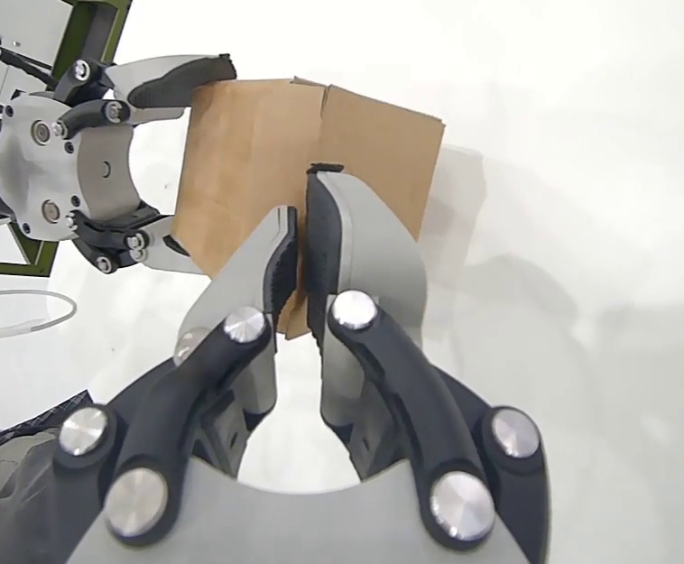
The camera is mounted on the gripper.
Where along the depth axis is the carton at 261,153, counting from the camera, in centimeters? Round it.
The carton at 261,153 sits about 14 centimeters away.
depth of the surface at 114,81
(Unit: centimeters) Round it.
I'd estimate 17 centimeters.
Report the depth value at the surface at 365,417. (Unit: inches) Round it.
4 inches or so.
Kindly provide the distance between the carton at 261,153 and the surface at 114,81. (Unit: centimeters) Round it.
It's about 9 centimeters.
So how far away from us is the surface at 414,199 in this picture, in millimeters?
Around 172 millimeters.
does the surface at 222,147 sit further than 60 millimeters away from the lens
Yes
